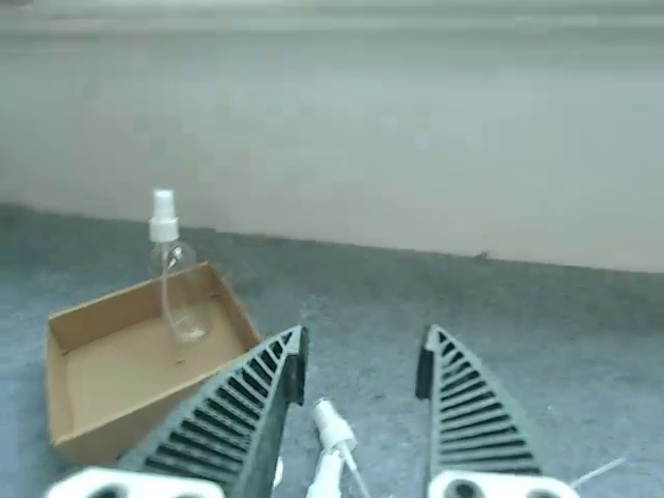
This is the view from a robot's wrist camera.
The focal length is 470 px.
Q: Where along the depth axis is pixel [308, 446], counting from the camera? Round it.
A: Roughly 14 inches
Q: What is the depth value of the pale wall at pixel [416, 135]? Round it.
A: Roughly 19 inches
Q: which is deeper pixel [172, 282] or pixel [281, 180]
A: Pixel [281, 180]
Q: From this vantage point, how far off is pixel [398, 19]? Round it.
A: Roughly 16 inches
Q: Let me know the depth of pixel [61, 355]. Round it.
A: Roughly 17 inches
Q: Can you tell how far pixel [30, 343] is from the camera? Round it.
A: Roughly 18 inches
